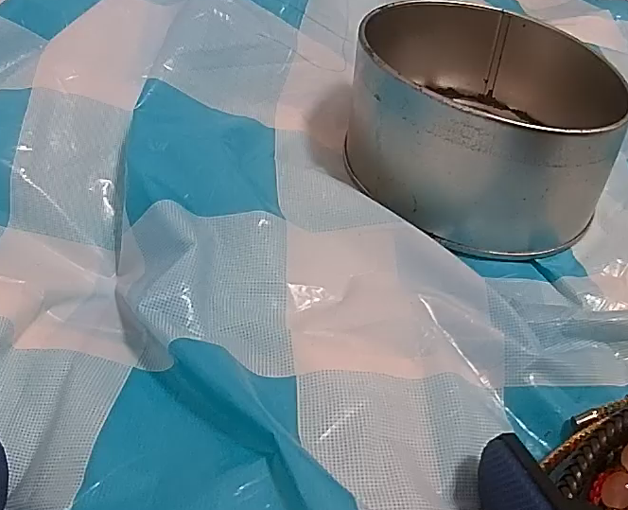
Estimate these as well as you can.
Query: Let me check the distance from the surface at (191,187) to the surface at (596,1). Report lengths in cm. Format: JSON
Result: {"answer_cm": 37.6}
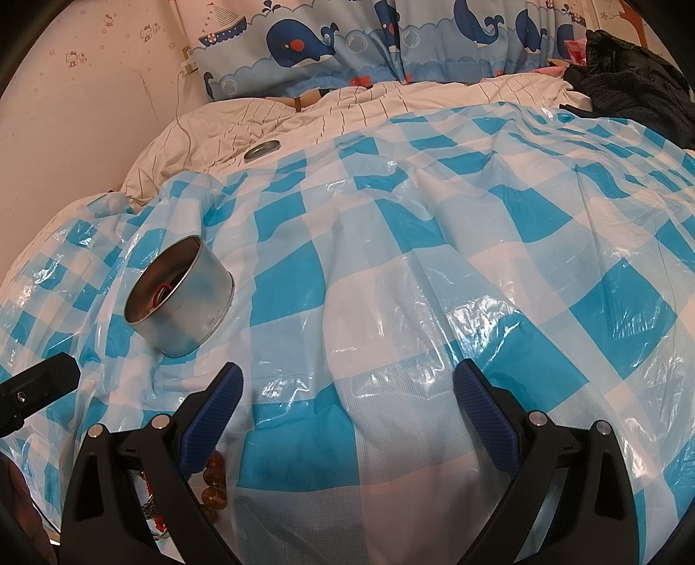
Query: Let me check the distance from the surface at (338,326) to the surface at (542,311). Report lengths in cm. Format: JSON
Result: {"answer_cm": 11.3}
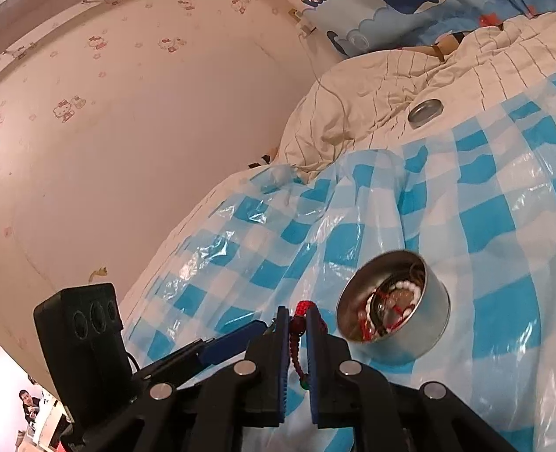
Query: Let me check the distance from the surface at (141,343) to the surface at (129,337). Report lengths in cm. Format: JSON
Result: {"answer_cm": 3.9}
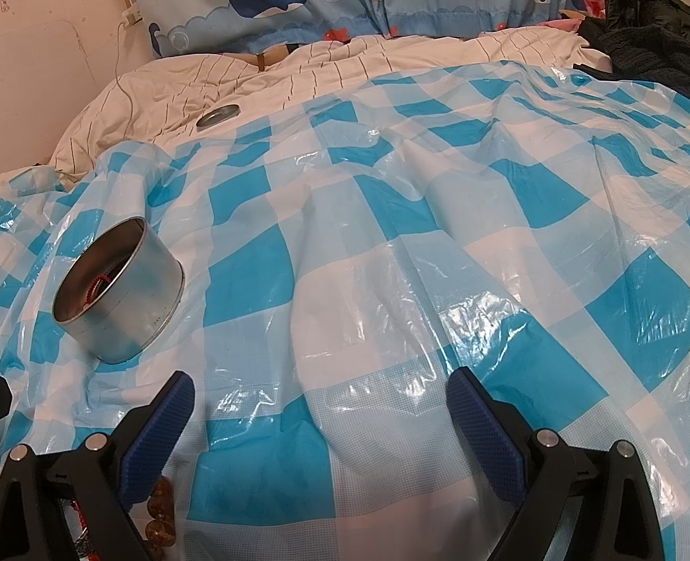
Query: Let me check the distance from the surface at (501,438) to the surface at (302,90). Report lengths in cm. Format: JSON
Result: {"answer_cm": 68.0}
